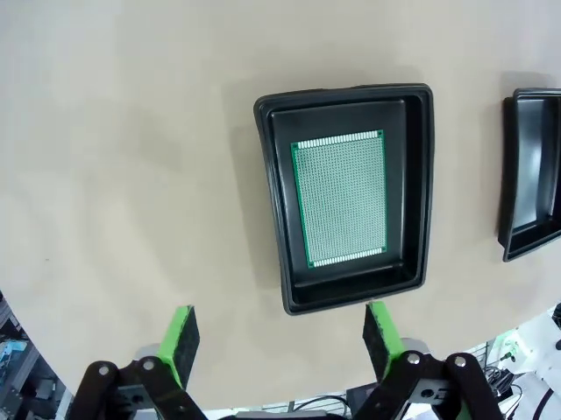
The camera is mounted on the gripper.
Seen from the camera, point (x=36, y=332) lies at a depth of 0.30 meters.
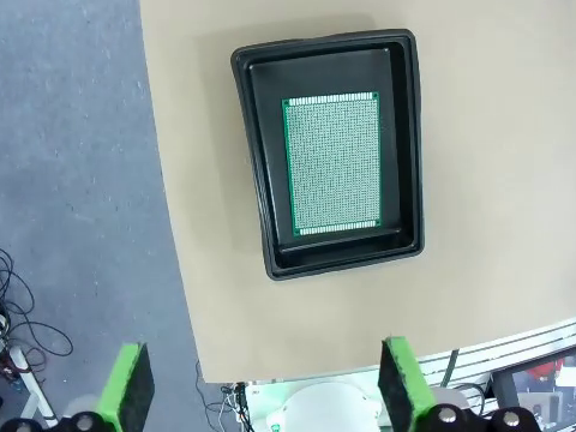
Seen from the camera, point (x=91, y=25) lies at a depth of 1.04 meters.
